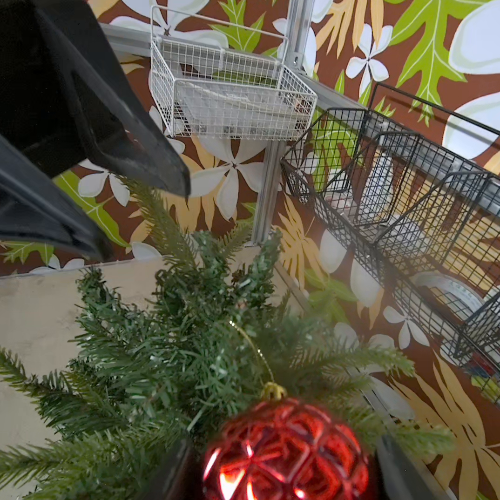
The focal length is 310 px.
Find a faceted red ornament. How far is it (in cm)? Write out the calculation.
Location: (287, 499)
Opposite edges: (202, 478), (375, 478)
Size in the image = 375 - 202 = 173 px
Actual size ≈ 4.2 cm
Depth = focal length · actual size / size in the image = 310 · 4.2 / 173 = 7.5 cm
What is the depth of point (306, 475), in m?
0.073
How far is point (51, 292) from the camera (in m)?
0.611
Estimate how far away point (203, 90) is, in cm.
48.2
